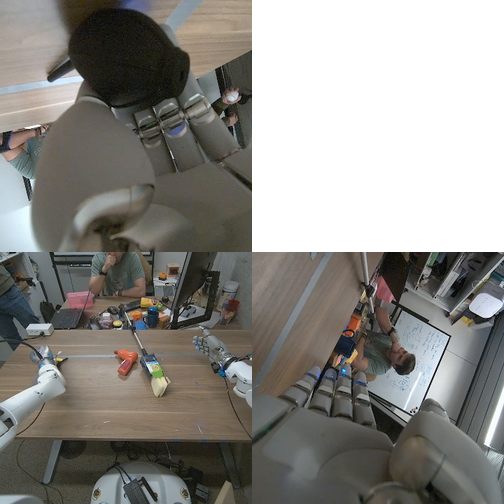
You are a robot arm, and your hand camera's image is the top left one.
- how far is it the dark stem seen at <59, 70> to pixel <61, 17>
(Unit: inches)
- 2.4 in
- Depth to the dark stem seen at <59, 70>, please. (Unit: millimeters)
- 147 mm
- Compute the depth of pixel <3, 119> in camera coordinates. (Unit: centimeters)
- 26.9 cm
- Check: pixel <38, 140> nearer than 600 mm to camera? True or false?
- false
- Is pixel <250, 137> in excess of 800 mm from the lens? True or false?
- true
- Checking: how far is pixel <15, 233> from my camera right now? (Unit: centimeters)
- 185.5 cm
